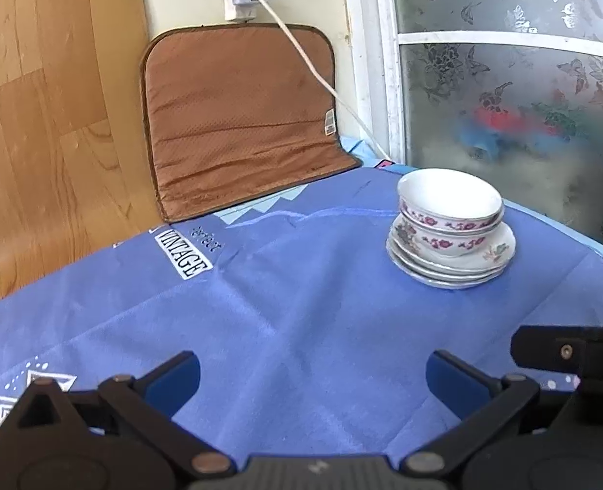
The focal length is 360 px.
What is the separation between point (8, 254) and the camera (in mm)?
455

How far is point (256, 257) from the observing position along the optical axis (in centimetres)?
37.7

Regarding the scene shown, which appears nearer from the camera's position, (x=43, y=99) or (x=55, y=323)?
(x=55, y=323)

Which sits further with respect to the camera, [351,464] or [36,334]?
[36,334]

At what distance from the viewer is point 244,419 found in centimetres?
21.4

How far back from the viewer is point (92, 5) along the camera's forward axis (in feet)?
1.318

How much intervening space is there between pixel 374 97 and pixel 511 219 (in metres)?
0.455

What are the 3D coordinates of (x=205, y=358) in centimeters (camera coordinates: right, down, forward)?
(-7.7, 8.8, 26.8)

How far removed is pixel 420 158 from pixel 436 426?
0.645m

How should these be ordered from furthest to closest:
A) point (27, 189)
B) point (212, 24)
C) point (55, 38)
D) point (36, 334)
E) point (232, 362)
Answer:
point (212, 24) > point (27, 189) > point (55, 38) > point (36, 334) > point (232, 362)

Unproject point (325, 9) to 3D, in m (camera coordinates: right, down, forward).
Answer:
(0.043, -0.488, 0.630)

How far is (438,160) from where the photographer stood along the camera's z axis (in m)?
0.699

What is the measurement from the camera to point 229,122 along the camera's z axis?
59.4 centimetres

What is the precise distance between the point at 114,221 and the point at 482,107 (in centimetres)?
66.4

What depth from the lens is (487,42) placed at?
485 millimetres

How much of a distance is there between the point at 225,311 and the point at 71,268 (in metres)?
0.307

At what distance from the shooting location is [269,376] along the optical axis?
0.802 ft

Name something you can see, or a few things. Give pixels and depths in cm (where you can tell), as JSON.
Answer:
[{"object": "white cable", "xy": [309, 62]}, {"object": "brown cushion", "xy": [236, 121], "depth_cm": 60.0}, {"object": "blue tablecloth", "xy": [284, 305], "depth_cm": 30.9}]
